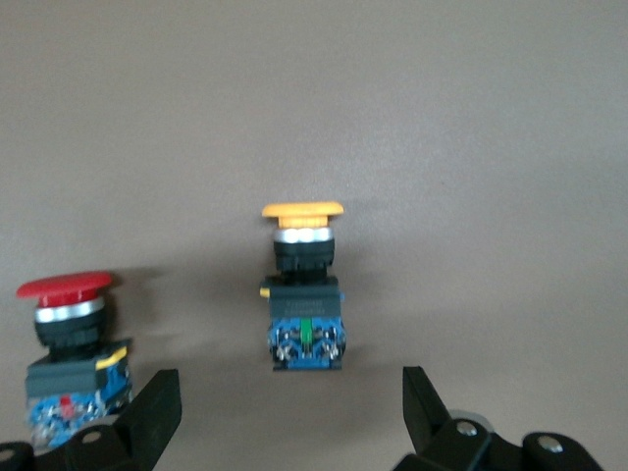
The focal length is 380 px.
> Relative move from jaws to the red button at [64, 289]? (Unit: cm)
left: 10.7 cm, up: 3.3 cm and forward: 1.8 cm
